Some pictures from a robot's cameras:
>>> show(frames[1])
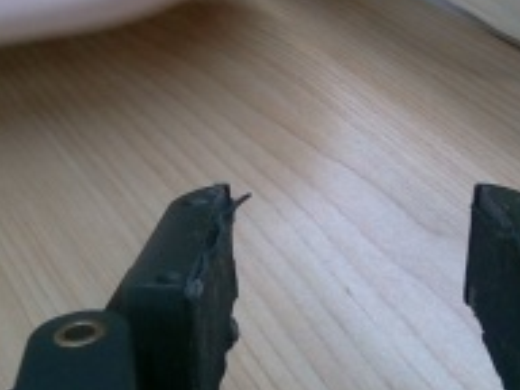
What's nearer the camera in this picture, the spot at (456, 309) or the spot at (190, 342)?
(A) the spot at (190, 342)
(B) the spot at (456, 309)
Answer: (A) the spot at (190, 342)
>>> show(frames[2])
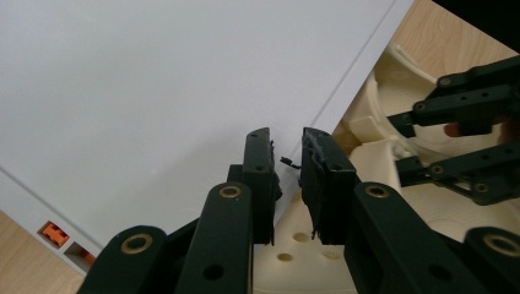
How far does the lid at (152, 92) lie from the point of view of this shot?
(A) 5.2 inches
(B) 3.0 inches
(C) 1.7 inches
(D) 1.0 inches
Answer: (A) 5.2 inches
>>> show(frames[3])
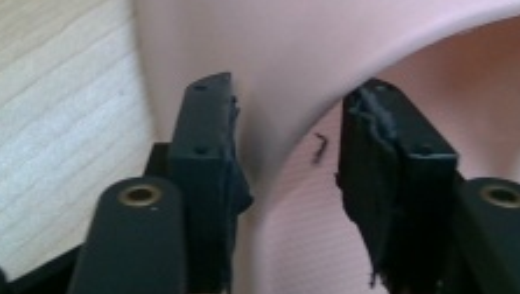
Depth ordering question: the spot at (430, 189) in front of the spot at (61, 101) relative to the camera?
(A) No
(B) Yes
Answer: (B) Yes
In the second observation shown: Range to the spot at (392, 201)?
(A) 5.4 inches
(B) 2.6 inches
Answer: (B) 2.6 inches
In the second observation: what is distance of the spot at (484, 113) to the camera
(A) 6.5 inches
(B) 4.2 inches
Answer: (A) 6.5 inches
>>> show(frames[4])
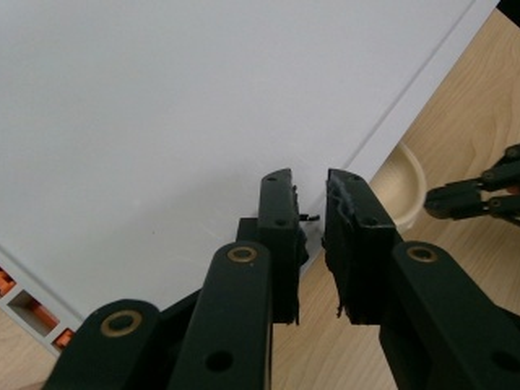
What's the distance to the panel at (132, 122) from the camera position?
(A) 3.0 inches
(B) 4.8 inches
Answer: (B) 4.8 inches
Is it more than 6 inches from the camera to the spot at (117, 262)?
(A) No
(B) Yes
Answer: (A) No
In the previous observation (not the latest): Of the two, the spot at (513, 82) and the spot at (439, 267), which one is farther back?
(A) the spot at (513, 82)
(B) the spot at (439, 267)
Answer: (A) the spot at (513, 82)
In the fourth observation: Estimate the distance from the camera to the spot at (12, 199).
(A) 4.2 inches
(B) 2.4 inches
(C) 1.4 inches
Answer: (A) 4.2 inches
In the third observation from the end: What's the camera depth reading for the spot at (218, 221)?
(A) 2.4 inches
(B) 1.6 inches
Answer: (A) 2.4 inches
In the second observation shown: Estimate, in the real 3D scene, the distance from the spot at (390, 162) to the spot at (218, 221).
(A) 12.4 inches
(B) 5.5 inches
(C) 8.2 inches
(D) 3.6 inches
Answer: (B) 5.5 inches
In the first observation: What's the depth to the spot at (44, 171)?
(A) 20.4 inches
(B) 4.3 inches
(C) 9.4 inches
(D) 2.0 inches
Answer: (C) 9.4 inches
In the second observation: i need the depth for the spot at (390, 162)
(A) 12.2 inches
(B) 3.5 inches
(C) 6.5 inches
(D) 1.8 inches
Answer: (C) 6.5 inches
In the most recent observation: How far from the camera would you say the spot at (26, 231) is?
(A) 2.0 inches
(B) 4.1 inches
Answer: (B) 4.1 inches
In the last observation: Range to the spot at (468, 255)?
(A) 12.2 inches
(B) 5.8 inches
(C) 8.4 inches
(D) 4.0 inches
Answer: (A) 12.2 inches
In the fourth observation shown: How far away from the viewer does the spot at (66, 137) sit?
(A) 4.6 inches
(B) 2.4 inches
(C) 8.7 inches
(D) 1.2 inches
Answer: (A) 4.6 inches
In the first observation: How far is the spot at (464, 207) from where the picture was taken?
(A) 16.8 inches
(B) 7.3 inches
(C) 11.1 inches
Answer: (B) 7.3 inches
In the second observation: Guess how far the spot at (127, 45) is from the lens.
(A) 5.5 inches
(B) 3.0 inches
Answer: (A) 5.5 inches
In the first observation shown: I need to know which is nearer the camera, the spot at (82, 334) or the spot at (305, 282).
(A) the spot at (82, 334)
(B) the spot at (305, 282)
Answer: (A) the spot at (82, 334)
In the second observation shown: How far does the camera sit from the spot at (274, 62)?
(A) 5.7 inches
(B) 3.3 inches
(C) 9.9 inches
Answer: (A) 5.7 inches
